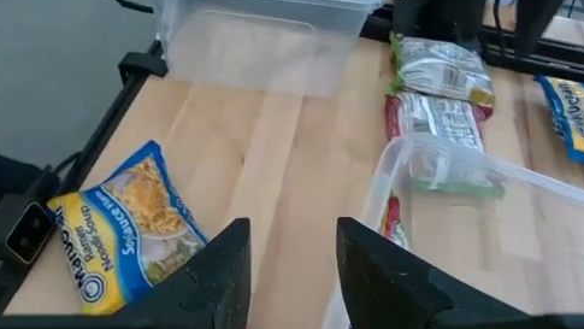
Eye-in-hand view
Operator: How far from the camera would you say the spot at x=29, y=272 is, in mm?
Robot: 317 millimetres
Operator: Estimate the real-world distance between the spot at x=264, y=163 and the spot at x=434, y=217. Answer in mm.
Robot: 188 millimetres
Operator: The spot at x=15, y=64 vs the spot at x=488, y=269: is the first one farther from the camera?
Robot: yep
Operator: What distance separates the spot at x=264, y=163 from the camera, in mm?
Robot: 426 millimetres
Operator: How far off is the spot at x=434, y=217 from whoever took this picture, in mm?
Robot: 421 millimetres
